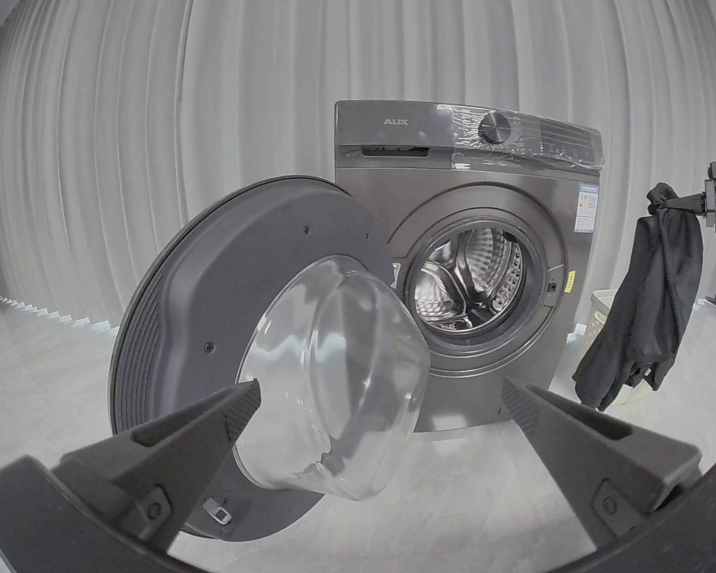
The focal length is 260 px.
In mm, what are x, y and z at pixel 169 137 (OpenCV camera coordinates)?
(-738, -545, 764)

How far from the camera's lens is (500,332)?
0.598 metres

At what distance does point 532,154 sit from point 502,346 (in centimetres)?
45.8

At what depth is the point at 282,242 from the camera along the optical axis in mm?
217

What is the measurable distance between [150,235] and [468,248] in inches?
50.06

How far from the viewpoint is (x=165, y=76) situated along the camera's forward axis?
663 mm

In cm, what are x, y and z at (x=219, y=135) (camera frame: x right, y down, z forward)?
(-50.8, -52.6, 76.7)

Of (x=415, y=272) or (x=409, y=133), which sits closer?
(x=409, y=133)

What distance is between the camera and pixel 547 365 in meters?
0.621

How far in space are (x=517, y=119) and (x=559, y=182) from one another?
16.5 cm

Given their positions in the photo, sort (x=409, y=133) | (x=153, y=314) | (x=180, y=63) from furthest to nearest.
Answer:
(x=180, y=63)
(x=409, y=133)
(x=153, y=314)

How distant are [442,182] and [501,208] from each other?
0.476 feet

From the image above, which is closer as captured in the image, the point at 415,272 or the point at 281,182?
the point at 281,182

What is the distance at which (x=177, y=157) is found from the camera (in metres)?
0.793

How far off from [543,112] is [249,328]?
1.213 m

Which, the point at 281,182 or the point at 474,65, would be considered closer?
the point at 281,182

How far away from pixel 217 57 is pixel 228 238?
1004 millimetres

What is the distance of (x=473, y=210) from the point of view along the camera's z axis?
18.83 inches

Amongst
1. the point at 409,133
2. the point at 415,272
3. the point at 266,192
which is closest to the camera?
the point at 266,192

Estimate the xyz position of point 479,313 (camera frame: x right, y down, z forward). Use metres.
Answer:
(0.400, 0.096, 0.803)

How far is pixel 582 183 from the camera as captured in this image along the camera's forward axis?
0.427 m

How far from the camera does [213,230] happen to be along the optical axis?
0.172m

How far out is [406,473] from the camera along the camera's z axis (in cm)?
62.0
